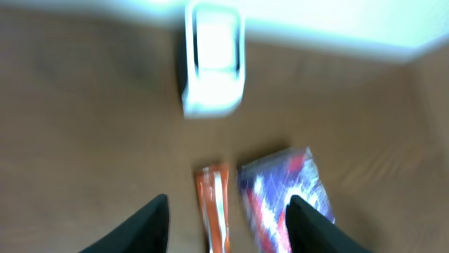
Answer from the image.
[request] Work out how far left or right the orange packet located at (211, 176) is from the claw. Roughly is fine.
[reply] 21 mm left.
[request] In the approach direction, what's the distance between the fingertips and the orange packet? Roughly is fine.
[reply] About 206 mm.
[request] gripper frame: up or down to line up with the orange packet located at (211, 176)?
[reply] Down.
